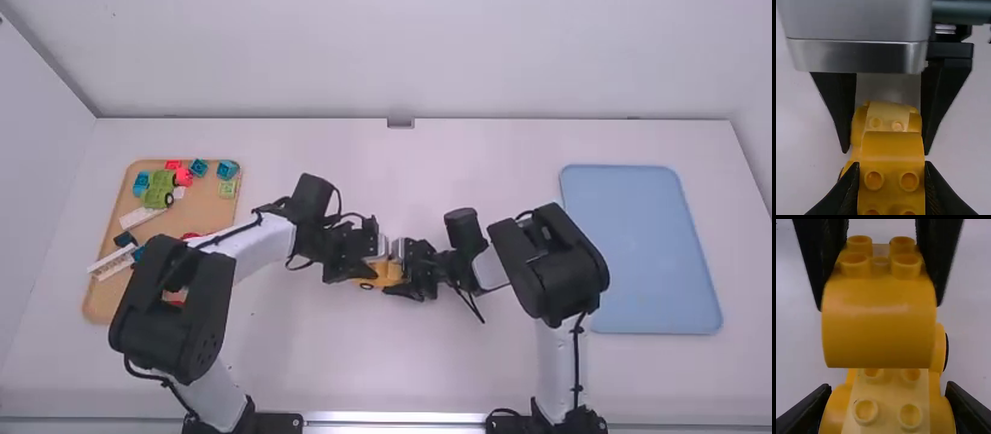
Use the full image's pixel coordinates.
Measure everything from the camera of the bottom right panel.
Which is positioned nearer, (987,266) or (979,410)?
(979,410)

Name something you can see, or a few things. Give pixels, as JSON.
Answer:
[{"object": "dark-rimmed wheel", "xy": [947, 352]}]

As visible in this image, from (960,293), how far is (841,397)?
147 millimetres

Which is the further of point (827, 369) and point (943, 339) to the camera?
point (827, 369)

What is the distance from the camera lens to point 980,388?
4.27 inches

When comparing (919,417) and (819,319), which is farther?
(819,319)

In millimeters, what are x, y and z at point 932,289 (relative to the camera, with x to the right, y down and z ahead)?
(15, -11, 52)

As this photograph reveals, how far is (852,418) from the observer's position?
63mm

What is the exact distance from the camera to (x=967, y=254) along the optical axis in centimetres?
21.9

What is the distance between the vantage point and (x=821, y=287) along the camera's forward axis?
5.4cm

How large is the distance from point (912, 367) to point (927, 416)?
2.1 cm

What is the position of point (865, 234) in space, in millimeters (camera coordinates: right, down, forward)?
(-27, -138, 262)

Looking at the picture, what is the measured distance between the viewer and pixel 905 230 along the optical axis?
0.27m

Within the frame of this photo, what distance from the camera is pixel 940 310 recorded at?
154mm

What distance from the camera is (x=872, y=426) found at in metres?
0.06

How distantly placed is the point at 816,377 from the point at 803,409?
0.05 meters

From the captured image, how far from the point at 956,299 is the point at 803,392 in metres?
0.15

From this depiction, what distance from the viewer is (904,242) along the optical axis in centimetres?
6.6
